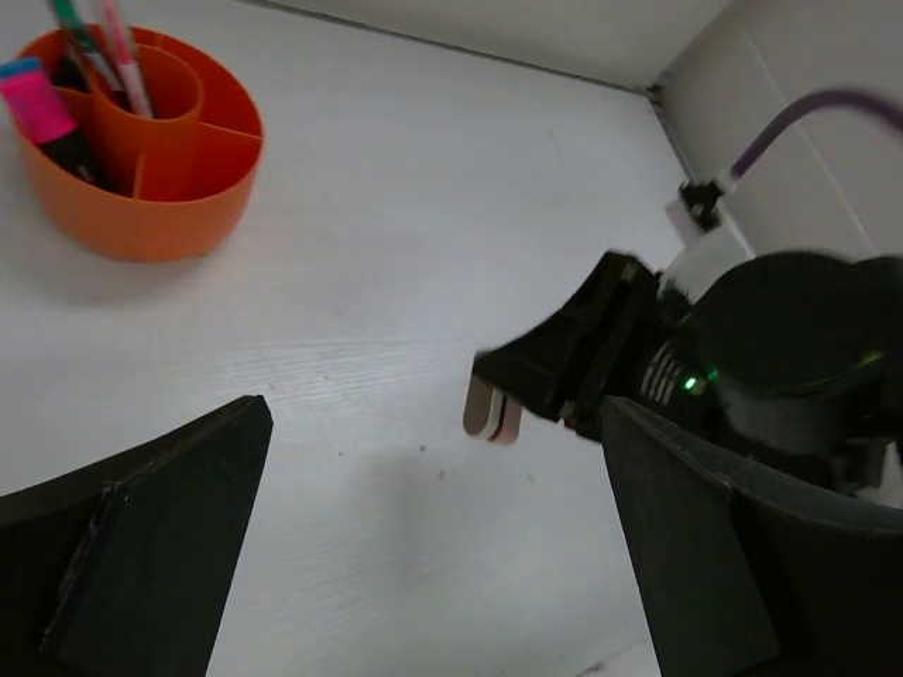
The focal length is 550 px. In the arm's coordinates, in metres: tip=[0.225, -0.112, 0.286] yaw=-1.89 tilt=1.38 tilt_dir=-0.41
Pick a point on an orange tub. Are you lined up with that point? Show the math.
Orange tub: at (184, 168)
Going straight down, the gripper lands at: (260, 539)
Offset right in the picture ≈ -0.099 m
Offset up in the picture ≈ 0.229 m
Picture right, in the arm's axes = (cos(yaw), sin(yaw)) = (cos(-1.89), sin(-1.89)) = (-0.314, -0.949)
Picture up, in the arm's axes = (-sin(yaw), cos(yaw)) = (0.949, -0.314)
Move = offset right * picture right + offset up * picture up = -0.099 * (-0.314, -0.949) + 0.229 * (0.949, -0.314) = (0.248, 0.022) m
Target = tip + move = (0.225, -0.112) + (0.248, 0.022) = (0.473, -0.090) m
Length of the move = sqrt(0.248^2 + 0.022^2) = 0.249 m
Lined up (within 0.02 m)? 0.249 >= 0.02, so no
